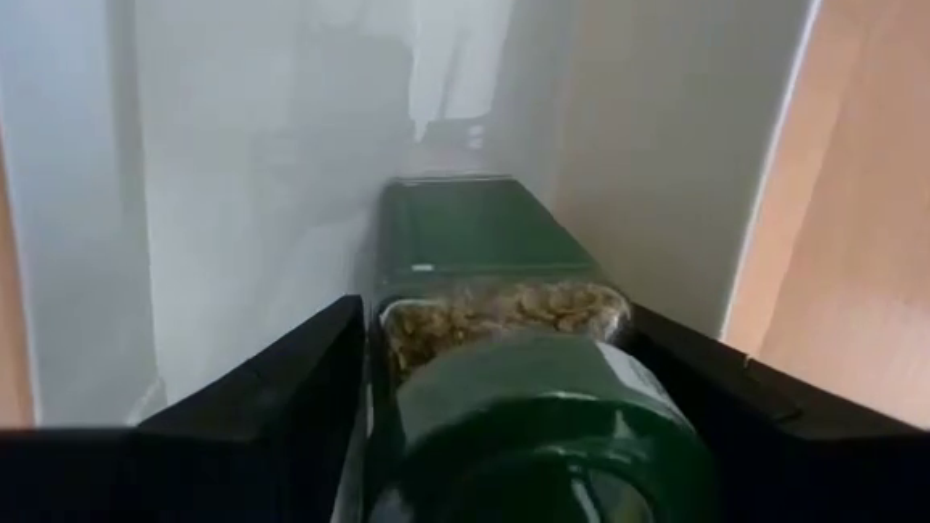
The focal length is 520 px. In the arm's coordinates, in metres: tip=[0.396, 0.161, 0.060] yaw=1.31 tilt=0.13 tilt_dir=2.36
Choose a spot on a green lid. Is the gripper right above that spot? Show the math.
Green lid: at (536, 425)
Going straight down, the gripper lands at: (476, 321)
Gap right in the picture: about 0.000 m
Gap up in the picture: about 0.009 m, ignoring height (the point only appears below the landing spot because of the viewpoint)
Picture right, in the arm's axes = (cos(yaw), sin(yaw)) = (cos(1.31), sin(1.31)) = (0.258, 0.966)
Picture up, in the arm's axes = (-sin(yaw), cos(yaw)) = (-0.966, 0.258)
Move = gap right * picture right + gap up * picture up = 0.000 * (0.258, 0.966) + 0.009 * (-0.966, 0.258) = (-0.009, 0.002) m
Target = tip + move = (0.396, 0.161) + (-0.009, 0.002) = (0.387, 0.163) m
Length of the move = sqrt((-0.009)^2 + 0.002^2) = 0.009 m
Lined up (within 0.02 m)? 0.009 < 0.02, so yes
